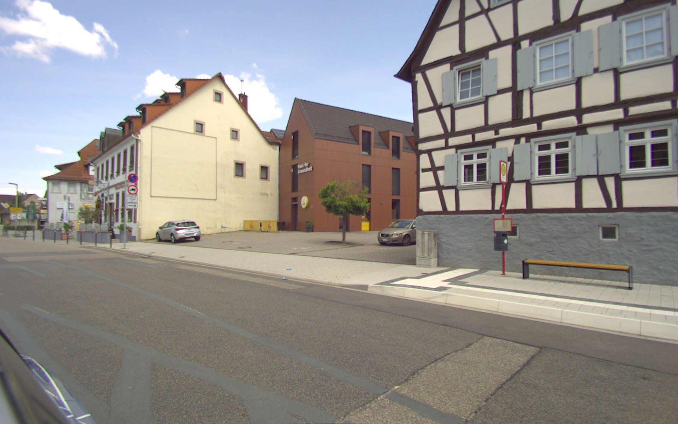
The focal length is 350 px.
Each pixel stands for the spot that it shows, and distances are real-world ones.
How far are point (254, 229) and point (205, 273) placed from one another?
1827cm

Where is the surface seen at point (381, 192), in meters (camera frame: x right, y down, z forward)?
(4.39, -1.65, 32.25)

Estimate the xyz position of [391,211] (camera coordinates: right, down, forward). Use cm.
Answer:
(534, 1, 3283)

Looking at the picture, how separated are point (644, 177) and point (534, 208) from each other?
2344 millimetres

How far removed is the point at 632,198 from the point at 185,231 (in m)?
22.4

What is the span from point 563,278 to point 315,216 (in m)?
20.9

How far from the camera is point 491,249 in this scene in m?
10.3

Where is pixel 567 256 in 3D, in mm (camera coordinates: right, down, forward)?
(6016, 1140, 9057)

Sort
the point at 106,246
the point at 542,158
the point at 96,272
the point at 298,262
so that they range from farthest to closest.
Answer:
1. the point at 106,246
2. the point at 298,262
3. the point at 96,272
4. the point at 542,158

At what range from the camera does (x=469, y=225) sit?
35.2 feet

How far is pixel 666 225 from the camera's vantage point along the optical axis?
779 centimetres

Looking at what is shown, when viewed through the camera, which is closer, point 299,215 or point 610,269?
point 610,269

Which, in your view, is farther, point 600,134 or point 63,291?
point 600,134

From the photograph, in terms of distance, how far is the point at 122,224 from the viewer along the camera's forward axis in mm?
25096

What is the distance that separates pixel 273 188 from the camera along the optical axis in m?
34.2

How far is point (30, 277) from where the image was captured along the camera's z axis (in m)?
10.1

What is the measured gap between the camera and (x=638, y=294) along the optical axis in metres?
7.09

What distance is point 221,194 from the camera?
99.5 ft

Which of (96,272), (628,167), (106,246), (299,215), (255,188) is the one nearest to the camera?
(628,167)

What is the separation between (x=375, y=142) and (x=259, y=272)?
23896 millimetres

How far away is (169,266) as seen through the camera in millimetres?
14465

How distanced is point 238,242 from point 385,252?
1156 cm

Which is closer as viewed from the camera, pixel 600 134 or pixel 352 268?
pixel 600 134
